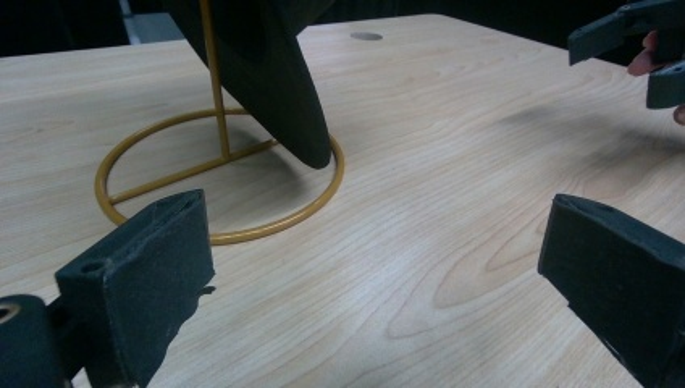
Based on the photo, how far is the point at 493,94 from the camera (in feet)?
1.229

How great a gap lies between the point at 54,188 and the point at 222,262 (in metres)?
0.127

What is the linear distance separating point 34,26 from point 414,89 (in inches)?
62.16

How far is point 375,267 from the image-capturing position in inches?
6.97

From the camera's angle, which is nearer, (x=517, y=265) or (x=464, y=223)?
(x=517, y=265)

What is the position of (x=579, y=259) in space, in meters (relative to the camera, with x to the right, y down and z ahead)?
(0.053, 0.015, 0.078)

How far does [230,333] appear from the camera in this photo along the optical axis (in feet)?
0.475

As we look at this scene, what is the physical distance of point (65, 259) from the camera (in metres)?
0.169

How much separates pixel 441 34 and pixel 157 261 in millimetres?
608

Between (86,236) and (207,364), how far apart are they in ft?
0.341

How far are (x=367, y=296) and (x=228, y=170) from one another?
130mm

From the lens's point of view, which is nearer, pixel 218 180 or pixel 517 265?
pixel 517 265

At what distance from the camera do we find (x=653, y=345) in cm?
6.2

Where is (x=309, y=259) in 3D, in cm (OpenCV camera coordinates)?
(-1.7, 3.3, 17.9)

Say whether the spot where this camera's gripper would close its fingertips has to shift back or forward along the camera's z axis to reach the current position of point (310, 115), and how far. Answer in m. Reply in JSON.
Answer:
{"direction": "forward", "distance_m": 0.050}

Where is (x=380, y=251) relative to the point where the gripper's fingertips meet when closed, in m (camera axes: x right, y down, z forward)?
(0.010, 0.023, 0.072)

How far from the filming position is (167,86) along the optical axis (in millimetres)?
343

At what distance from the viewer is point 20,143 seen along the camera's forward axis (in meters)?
0.249

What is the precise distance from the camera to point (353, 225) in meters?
0.200

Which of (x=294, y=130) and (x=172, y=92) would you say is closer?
(x=294, y=130)

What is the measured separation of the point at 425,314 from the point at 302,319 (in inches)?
2.16

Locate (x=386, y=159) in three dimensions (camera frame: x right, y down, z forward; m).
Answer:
(0.032, -0.026, 0.259)

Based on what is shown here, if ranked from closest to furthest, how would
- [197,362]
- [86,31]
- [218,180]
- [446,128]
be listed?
[197,362], [218,180], [446,128], [86,31]

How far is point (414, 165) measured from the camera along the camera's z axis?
0.254 metres

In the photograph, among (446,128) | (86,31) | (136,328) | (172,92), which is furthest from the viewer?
(86,31)

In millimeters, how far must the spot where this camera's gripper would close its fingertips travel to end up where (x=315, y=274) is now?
70

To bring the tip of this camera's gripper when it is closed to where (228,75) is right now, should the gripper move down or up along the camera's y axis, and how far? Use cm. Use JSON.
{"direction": "up", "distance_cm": 8.5}
